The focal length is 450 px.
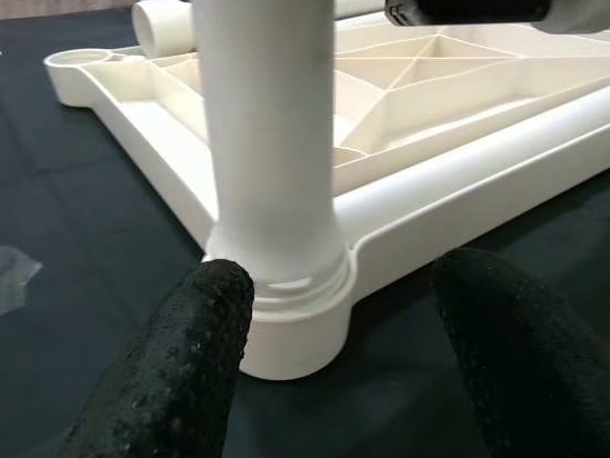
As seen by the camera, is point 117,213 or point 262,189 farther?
point 117,213

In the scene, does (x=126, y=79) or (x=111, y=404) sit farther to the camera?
(x=126, y=79)

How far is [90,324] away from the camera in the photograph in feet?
0.621

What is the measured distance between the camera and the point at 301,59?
119mm

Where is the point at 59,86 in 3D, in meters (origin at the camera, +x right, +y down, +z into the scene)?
(-0.201, -0.117, 0.370)

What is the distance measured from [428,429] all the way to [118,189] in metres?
0.219

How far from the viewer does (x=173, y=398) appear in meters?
0.058

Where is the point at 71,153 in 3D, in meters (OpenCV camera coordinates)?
(-0.160, -0.051, 0.309)

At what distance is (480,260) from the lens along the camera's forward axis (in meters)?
0.087

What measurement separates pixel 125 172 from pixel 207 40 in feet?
0.638

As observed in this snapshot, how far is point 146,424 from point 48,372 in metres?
0.142

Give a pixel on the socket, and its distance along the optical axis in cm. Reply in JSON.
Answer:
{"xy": [287, 324], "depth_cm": 14.8}

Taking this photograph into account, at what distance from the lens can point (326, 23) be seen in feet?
0.376

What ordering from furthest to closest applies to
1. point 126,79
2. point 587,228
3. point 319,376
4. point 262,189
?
point 126,79
point 587,228
point 319,376
point 262,189

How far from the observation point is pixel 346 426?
0.153m

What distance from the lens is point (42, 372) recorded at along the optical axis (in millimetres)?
169

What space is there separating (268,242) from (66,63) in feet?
1.092

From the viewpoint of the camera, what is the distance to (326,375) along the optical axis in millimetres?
170
